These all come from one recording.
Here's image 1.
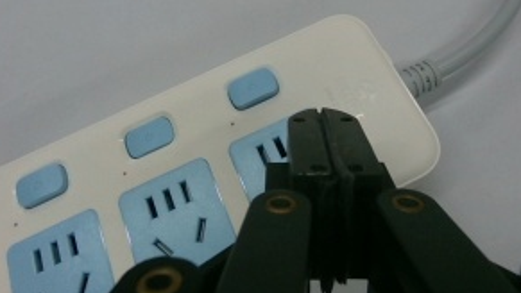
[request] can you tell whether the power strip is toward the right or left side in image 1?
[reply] Left.
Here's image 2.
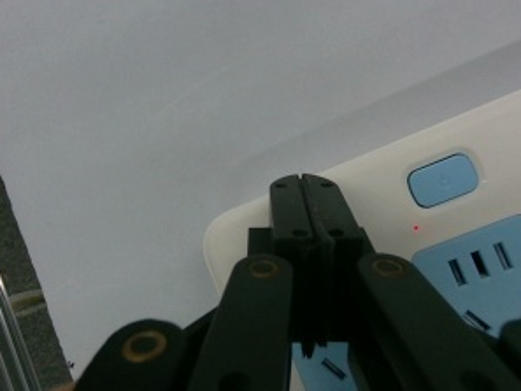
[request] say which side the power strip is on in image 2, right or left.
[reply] Right.
